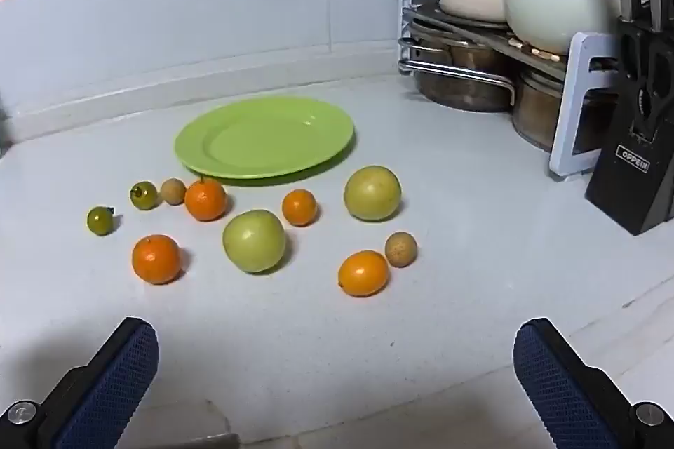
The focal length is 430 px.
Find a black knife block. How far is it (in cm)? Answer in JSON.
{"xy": [644, 182], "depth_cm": 34.1}
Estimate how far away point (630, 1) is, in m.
0.287
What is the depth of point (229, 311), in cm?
30.8
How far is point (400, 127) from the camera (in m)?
0.569
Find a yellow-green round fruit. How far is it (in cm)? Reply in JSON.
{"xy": [371, 194], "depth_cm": 37.4}
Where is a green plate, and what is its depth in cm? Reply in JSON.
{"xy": [273, 135], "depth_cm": 54.8}
